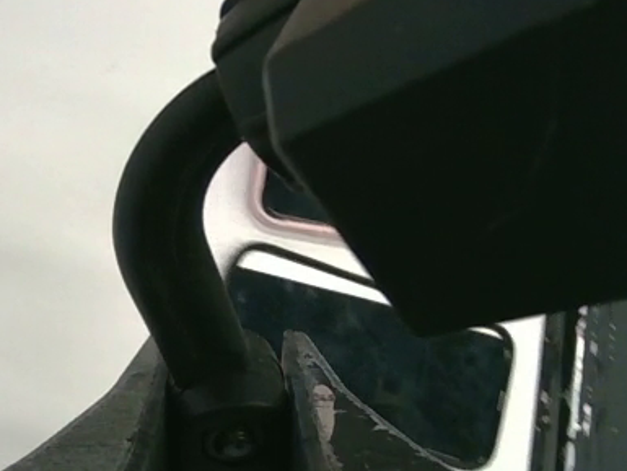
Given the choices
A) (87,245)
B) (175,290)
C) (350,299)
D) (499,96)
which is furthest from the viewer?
(350,299)

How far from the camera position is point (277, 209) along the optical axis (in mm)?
352

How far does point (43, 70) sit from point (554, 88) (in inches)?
12.69

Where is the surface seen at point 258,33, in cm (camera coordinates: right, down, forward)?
(-0.8, -2.7, 9.6)

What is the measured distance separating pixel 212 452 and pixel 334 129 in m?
0.06

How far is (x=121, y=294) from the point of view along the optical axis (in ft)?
1.07

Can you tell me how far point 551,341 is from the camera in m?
0.39

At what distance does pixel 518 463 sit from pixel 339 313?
11.8 centimetres

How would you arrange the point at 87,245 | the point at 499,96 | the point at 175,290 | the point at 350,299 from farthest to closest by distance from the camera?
the point at 350,299 → the point at 87,245 → the point at 175,290 → the point at 499,96

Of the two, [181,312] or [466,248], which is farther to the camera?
[181,312]

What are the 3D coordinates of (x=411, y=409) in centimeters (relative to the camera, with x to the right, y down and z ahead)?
(4.6, 8.4, 34.1)

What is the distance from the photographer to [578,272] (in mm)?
84

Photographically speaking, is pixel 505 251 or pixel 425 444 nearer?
pixel 505 251

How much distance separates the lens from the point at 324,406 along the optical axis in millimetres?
102

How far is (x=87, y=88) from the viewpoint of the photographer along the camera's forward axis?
34.8 cm

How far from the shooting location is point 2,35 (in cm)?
34.4

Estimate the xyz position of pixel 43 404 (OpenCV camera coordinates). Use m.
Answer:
(-0.121, 0.076, 0.302)

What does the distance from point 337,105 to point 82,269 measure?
271 millimetres

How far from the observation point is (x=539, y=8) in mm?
71

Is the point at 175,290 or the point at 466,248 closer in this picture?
the point at 466,248

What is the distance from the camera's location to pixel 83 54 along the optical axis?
35.3 centimetres

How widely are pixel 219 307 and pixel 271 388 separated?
0.054 ft
